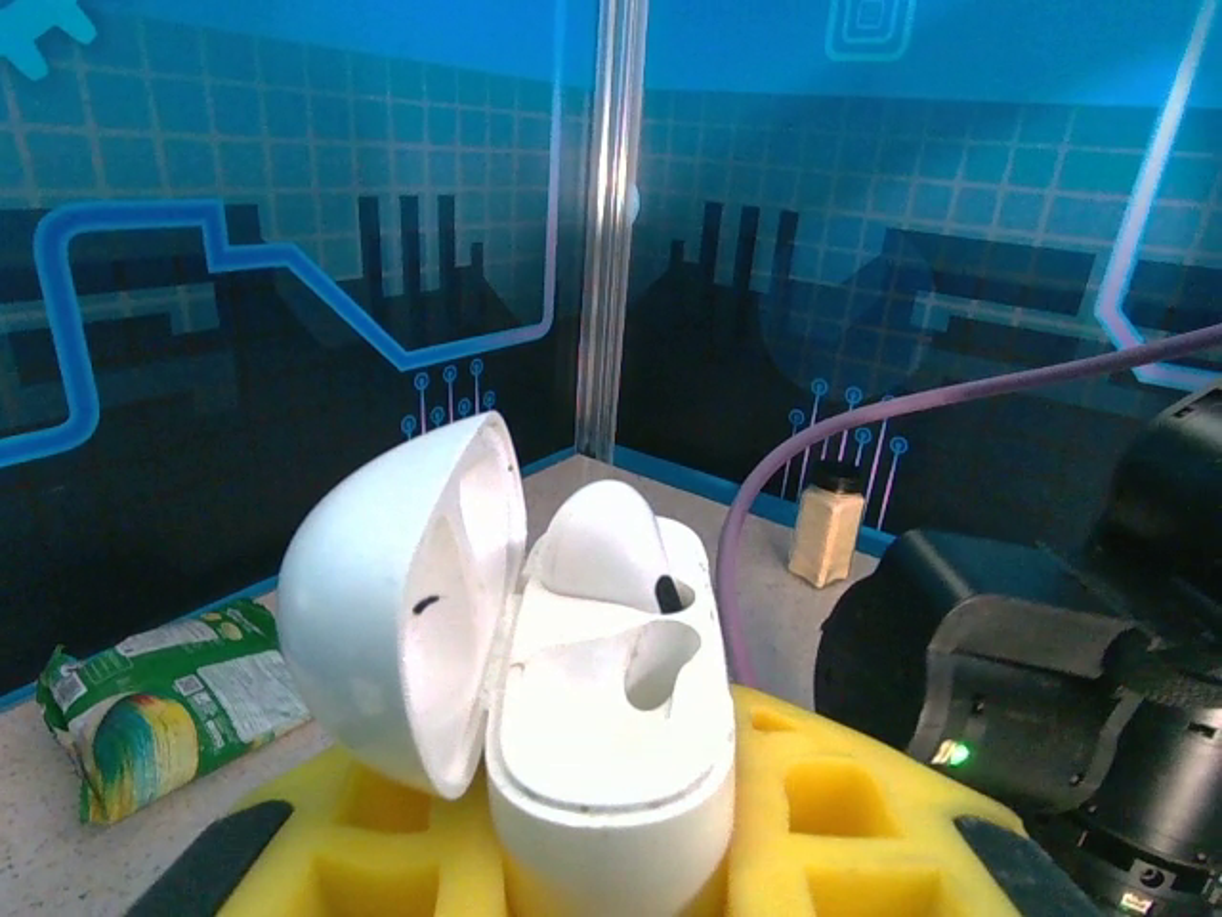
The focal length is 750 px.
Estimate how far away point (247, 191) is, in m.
0.533
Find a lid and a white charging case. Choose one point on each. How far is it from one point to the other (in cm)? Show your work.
Lid: pixel (411, 593), depth ≈ 5.4 cm
White charging case: pixel (611, 746), depth ≈ 5.6 cm
Gap across the image ≈ 1.9 cm
Depth gap = 5.6 - 5.4 = 0.2 cm
Distance = √(gap across the image² + depth gap²) = √(1.9² + 0.2²) = 1.9 cm
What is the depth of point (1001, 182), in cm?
63.1
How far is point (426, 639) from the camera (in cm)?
5.6
